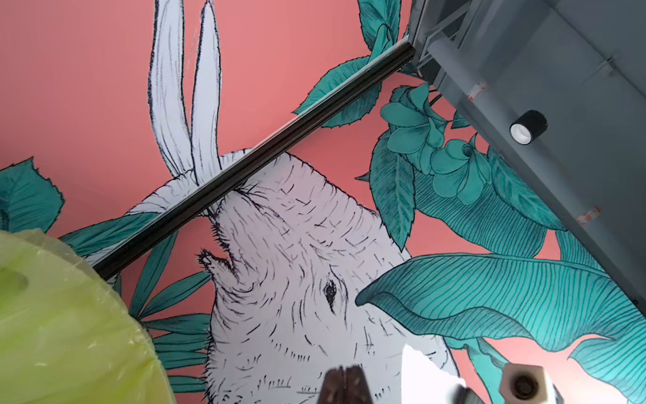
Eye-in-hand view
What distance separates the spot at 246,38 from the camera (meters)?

about 0.486 meters

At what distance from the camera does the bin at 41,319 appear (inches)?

about 12.0 inches

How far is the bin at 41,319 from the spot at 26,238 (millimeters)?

about 79 millimeters

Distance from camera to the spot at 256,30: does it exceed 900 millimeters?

no

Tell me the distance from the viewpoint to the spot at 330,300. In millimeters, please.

about 650 millimeters

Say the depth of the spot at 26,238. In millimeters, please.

about 277 millimeters

